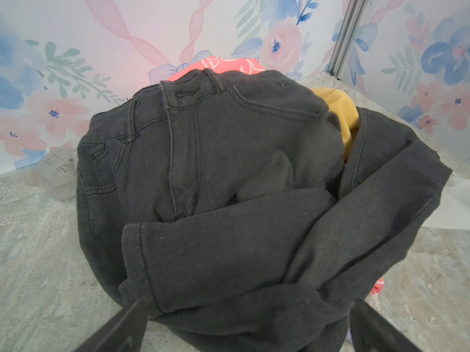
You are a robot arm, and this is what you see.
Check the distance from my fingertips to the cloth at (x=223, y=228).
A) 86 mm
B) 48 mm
A) 86 mm
